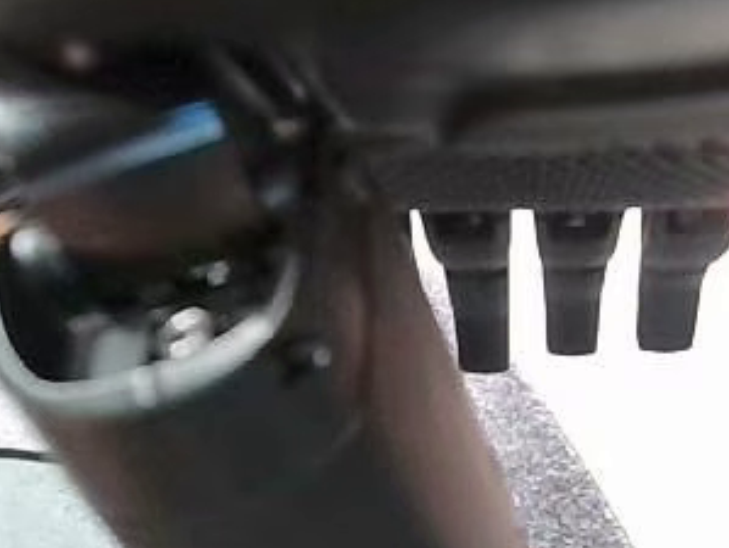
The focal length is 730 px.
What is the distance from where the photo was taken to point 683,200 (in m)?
0.069

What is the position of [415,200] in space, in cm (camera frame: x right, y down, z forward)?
(0.5, -0.7, 7.1)

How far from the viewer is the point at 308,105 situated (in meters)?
0.059

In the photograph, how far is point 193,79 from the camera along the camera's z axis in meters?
0.058

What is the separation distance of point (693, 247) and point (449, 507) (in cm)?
6.1

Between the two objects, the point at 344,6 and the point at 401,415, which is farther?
the point at 401,415

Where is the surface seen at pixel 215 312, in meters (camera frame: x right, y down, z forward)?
(-0.012, 0.004, 0.065)

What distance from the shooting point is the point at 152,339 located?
0.220ft

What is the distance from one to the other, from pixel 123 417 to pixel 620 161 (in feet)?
0.154

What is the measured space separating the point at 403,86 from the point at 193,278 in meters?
0.024

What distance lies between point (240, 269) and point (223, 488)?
20mm

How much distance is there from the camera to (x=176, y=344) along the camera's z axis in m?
0.066

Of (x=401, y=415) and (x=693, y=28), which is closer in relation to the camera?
(x=693, y=28)

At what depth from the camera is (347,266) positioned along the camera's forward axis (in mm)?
67

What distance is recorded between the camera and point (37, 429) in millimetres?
69

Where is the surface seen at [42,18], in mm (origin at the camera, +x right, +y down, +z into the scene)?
(-20, -16, 57)

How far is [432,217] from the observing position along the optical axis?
0.359 ft

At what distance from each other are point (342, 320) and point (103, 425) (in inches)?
0.85

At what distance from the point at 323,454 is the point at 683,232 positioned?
6.8 cm

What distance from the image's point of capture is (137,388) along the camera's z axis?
65 mm
